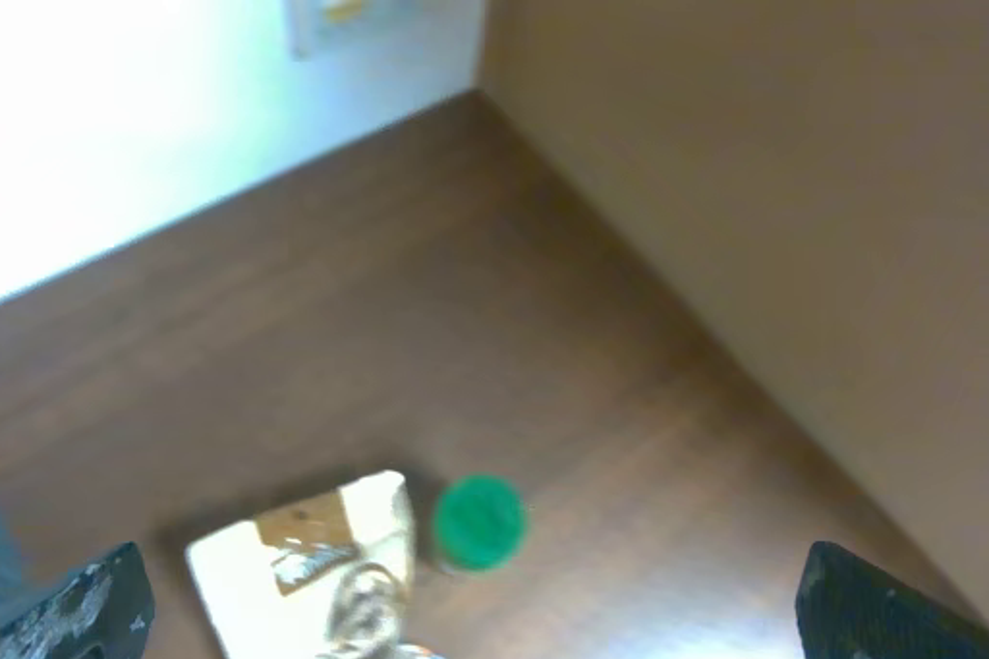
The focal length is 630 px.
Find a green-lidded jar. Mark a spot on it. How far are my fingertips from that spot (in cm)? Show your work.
Where the fingertips would meet: pixel (478, 576), depth ≈ 9.5 cm
Green-lidded jar: pixel (478, 513), depth ≈ 45.3 cm
Ahead = object depth − fingertip depth = 45.3 − 9.5 = 35.8 cm
Right of the fingertips ≈ -0.1 cm
Down from the fingertips ≈ 8.6 cm
Straight-line distance = √(ahead² + right² + down²) = √(35.8² + (-0.1)² + 8.6²) = 36.8 cm
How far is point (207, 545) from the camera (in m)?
0.439
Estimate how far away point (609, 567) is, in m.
0.532
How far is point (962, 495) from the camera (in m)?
0.518
